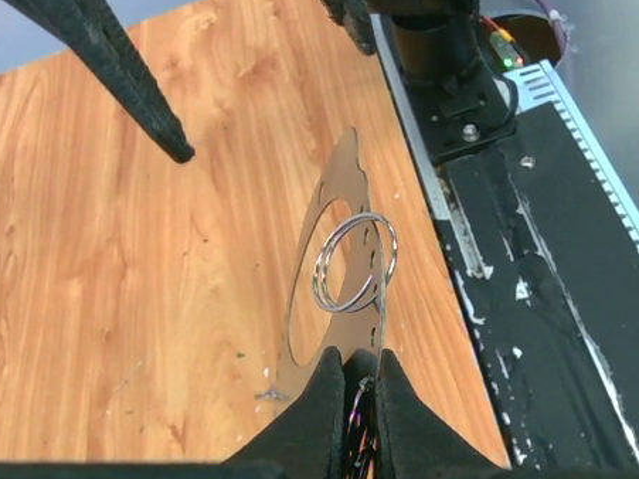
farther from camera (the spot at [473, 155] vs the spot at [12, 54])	The spot at [12, 54]
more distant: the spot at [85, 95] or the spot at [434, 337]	The spot at [85, 95]
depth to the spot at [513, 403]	35 cm
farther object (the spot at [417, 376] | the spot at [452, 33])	The spot at [452, 33]
